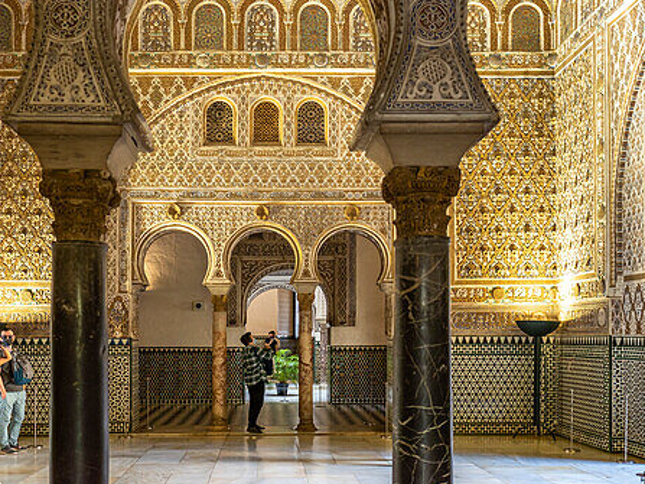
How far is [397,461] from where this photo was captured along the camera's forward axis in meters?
4.59

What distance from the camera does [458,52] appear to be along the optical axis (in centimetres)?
456

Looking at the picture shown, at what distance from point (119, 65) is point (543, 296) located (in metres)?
11.8

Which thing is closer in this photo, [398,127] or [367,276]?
[398,127]

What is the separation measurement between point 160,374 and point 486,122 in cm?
1657

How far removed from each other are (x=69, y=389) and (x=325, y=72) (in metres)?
11.6

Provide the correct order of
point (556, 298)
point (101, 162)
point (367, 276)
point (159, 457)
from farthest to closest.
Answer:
point (367, 276), point (556, 298), point (159, 457), point (101, 162)

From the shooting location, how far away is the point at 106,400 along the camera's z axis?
4489 mm

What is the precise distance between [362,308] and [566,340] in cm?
729

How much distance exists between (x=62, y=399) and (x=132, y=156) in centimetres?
111

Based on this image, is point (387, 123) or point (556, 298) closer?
point (387, 123)

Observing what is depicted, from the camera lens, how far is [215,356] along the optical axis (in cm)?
1661

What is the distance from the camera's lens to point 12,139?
14936 mm

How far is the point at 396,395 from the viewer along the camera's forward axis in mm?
4621

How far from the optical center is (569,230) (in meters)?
15.1

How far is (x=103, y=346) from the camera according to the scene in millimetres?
4530

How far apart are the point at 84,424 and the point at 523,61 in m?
12.5

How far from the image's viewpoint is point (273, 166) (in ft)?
51.6

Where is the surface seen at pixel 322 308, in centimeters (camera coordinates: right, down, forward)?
(-2, 180, 2994)

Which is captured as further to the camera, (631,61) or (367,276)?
(367,276)

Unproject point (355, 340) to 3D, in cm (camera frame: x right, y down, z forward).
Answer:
(65, 197, 2226)

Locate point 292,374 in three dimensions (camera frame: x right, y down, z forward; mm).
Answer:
(-786, 3352, 27853)

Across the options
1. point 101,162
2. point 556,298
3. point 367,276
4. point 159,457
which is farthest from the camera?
point 367,276
